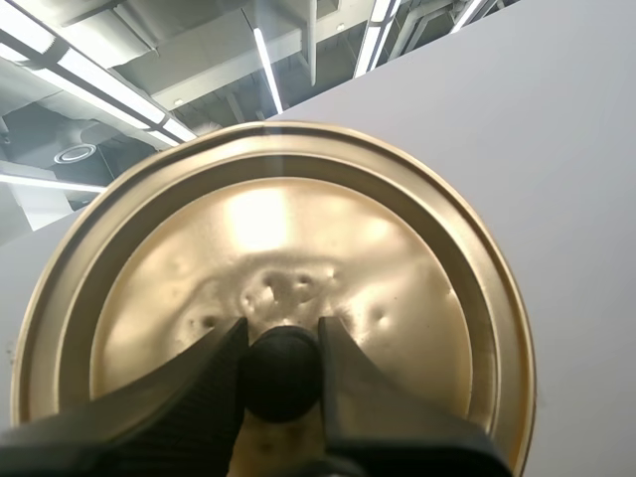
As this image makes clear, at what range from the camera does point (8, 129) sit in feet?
6.28

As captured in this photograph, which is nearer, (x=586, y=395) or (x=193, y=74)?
(x=586, y=395)

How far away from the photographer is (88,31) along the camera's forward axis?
1.62 metres

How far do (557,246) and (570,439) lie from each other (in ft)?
0.69

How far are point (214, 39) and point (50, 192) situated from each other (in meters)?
1.24

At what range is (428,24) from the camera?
236.8 cm

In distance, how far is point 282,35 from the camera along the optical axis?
230.0 centimetres

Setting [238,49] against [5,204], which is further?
[238,49]

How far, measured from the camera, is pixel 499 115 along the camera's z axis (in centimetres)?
42.7

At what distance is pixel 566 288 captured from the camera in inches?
15.59

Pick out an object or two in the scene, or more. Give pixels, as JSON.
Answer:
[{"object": "gold lid", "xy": [279, 277]}]

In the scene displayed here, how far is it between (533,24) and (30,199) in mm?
2340

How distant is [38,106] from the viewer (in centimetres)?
190.3

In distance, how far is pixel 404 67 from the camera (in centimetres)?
45.2

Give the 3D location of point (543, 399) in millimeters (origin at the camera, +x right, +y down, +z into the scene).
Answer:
(227, 169, 398)

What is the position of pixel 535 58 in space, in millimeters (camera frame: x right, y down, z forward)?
(241, -206, 439)

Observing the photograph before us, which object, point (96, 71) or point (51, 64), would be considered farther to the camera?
point (96, 71)

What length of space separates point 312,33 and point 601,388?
2488 millimetres
